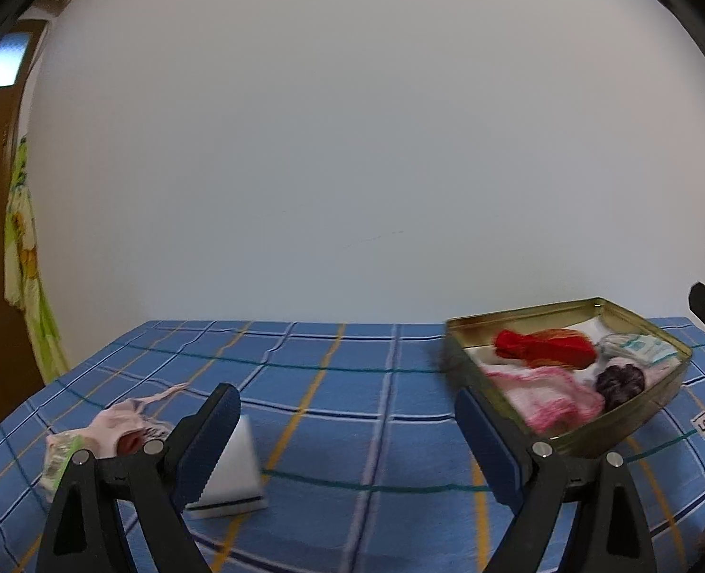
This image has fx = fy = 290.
Given 150 millimetres, is the surface at (217,76) nearer the camera than that?
[1] No [2] Yes
=> [1] No
what is distance between the surface at (495,193) and the surface at (482,191)
[1] 18 millimetres [2] 87 millimetres [3] 52 millimetres [4] 31 millimetres
=> [1] 18 millimetres
Is it the surface at (141,325) or the surface at (482,191) that's closer to the camera?
[1] the surface at (482,191) [2] the surface at (141,325)
=> [1] the surface at (482,191)
The surface at (170,162) or the surface at (495,193): which one is nearer the camera?
[1] the surface at (170,162) [2] the surface at (495,193)
=> [2] the surface at (495,193)
So how far is the surface at (472,129) from the surface at (369,57)?
[1] 87 millimetres [2] 171 millimetres
=> [2] 171 millimetres
Depth estimate for the surface at (472,129), please.
[1] 320 millimetres [2] 545 millimetres
=> [1] 320 millimetres
